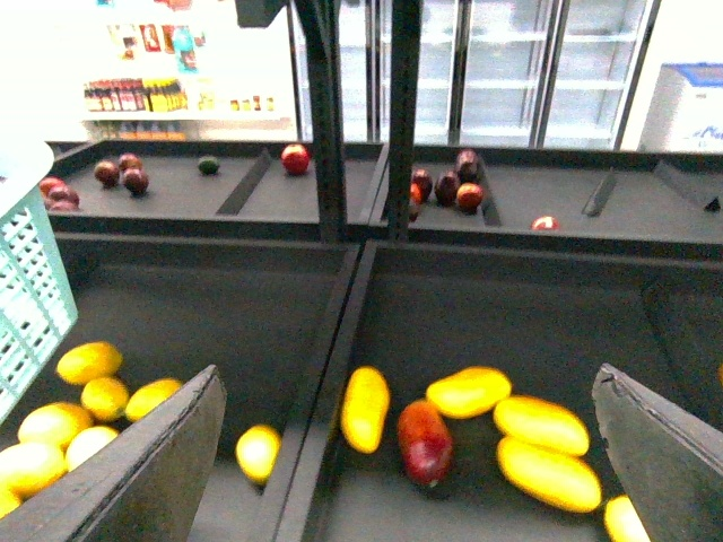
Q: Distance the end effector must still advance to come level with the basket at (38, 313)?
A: 26.5 cm
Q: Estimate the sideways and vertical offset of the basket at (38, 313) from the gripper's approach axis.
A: Left by 31.0 cm; down by 16.8 cm
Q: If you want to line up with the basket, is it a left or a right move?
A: Left
